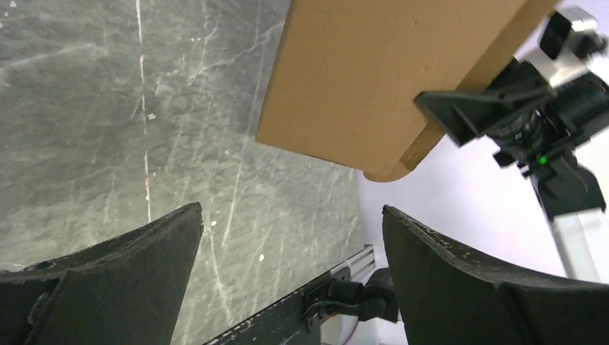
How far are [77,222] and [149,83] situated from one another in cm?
15.4

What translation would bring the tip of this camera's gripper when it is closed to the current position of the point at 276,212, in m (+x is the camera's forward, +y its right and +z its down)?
(0.347, -0.038, 0.043)

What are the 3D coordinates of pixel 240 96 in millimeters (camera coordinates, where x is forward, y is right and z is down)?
(448, -91, -112)

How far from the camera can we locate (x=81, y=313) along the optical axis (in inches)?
2.70

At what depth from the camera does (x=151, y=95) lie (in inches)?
12.76

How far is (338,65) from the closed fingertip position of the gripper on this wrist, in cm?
20.0

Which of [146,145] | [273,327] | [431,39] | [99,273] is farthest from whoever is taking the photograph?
[273,327]

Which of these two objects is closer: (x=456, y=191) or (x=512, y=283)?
(x=512, y=283)

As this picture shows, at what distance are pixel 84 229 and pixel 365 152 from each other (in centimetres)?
29.5

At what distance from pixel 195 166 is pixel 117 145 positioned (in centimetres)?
9.2

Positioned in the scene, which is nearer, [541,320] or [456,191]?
[541,320]

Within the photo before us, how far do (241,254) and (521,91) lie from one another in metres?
0.37

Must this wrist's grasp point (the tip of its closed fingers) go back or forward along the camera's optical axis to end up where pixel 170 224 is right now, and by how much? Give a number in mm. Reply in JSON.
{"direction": "back", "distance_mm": 35}

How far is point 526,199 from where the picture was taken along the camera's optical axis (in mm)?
682

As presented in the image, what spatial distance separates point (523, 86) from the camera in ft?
1.01

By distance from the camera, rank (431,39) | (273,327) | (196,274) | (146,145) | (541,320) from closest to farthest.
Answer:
(541,320) → (431,39) → (146,145) → (196,274) → (273,327)

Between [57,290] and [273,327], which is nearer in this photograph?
[57,290]

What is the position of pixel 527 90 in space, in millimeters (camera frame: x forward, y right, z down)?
(301, 220, -82)

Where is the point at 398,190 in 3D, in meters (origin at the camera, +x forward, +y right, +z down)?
(0.825, 0.254, 0.042)

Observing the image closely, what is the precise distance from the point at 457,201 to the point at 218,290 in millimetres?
614

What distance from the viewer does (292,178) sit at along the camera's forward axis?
548mm

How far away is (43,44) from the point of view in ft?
0.81

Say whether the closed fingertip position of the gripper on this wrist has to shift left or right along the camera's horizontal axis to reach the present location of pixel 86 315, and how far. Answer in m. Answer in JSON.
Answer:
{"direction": "left", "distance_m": 0.044}

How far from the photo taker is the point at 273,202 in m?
0.49

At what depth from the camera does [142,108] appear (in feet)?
1.03

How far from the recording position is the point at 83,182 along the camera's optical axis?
261 millimetres

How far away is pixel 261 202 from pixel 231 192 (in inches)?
2.50
